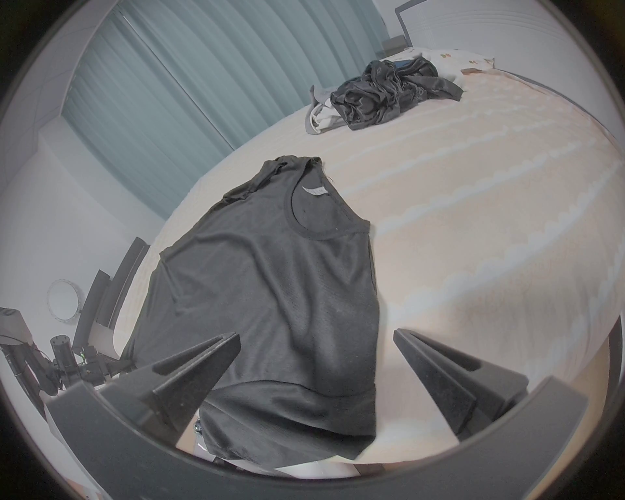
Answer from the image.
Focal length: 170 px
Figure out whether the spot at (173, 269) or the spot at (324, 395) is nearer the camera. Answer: The spot at (324, 395)
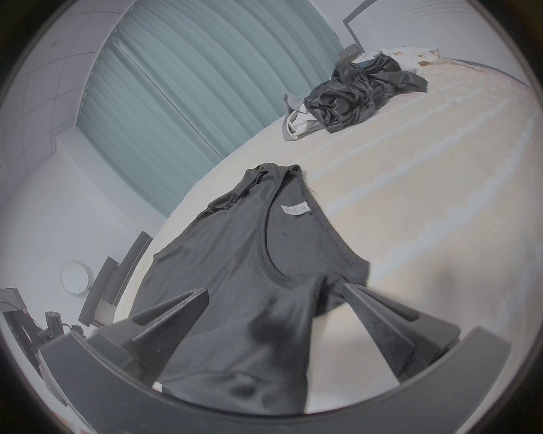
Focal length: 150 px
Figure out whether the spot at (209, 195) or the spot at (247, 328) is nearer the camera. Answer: The spot at (247, 328)
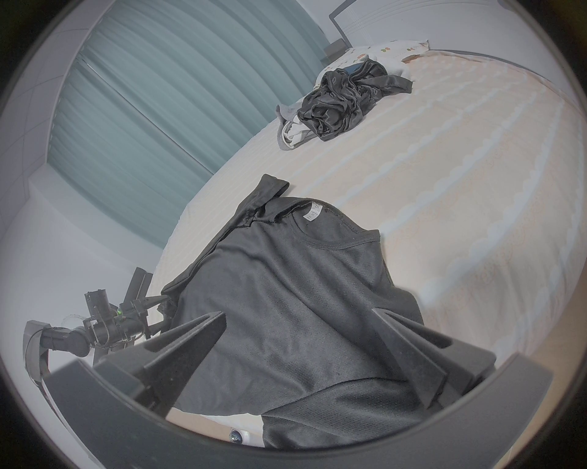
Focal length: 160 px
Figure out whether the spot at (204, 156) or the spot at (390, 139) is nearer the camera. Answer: The spot at (390, 139)
